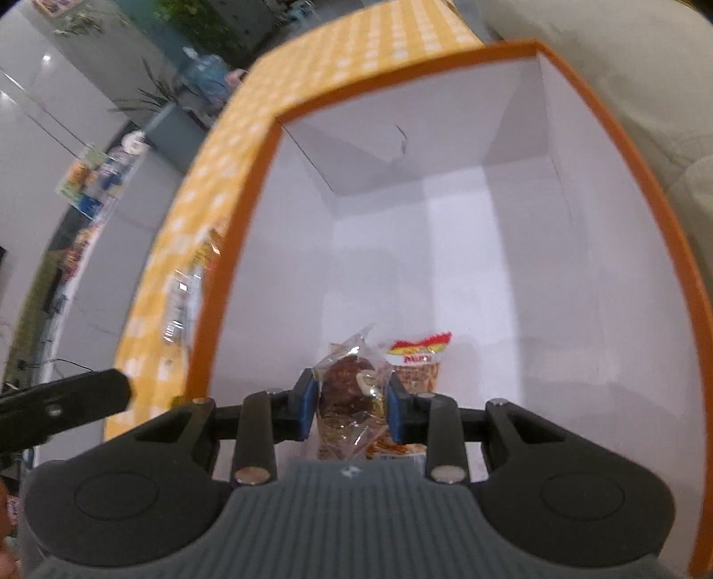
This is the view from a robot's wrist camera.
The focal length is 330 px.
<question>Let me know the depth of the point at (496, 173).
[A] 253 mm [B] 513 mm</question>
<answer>A</answer>
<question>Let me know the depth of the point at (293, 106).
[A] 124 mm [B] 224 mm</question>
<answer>B</answer>
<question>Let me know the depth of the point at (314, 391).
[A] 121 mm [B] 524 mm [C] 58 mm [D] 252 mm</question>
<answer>A</answer>
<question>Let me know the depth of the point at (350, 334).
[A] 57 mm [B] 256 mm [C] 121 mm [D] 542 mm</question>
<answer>B</answer>
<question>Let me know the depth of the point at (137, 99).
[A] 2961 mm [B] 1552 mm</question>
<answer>B</answer>
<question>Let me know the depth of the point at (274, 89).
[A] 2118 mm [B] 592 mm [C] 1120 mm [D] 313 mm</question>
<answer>B</answer>
